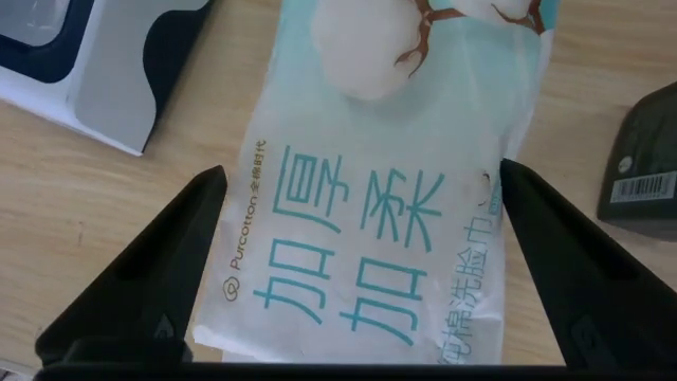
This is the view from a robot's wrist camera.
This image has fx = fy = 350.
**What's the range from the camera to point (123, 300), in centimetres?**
7.0 centimetres.

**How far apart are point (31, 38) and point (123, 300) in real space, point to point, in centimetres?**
14.3 centimetres.

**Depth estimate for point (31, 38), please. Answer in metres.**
0.146 metres.

